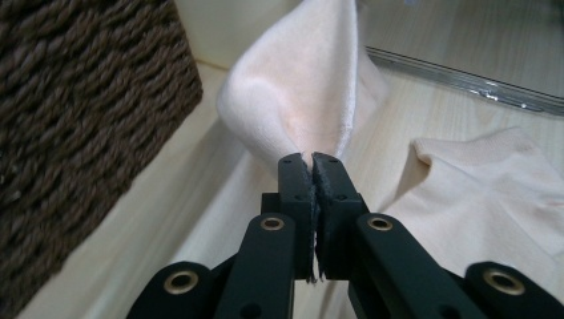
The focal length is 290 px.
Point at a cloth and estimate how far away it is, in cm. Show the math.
Location: (303, 89)
Endpoints: (248, 148), (357, 39)
Span in pixels = sqrt((357 - 248)^2 + (148 - 39)^2) = 154 px
Actual span ≈ 6.0 cm
Distance = focal length * actual span / span in pixels = 290 * 6.0 / 154 = 11.3 cm
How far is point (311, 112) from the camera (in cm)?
12.0
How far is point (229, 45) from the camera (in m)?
0.19
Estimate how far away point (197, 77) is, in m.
0.19
